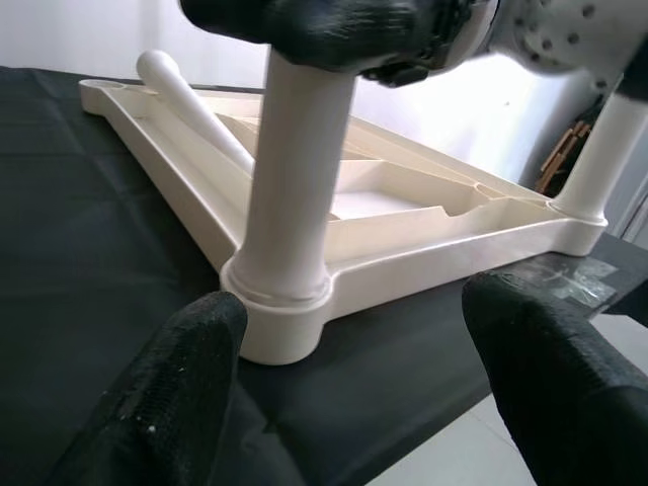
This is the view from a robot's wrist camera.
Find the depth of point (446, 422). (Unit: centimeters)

It's about 19.8 centimeters away.

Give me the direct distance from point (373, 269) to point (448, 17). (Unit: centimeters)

They're about 13.0 centimeters apart.

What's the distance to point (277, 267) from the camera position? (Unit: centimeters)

Point (277, 267) sits about 18.6 centimeters away.

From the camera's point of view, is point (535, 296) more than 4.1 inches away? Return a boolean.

false

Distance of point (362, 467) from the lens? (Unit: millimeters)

I'd estimate 168 millimeters.

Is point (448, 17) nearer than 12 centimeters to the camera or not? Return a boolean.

false

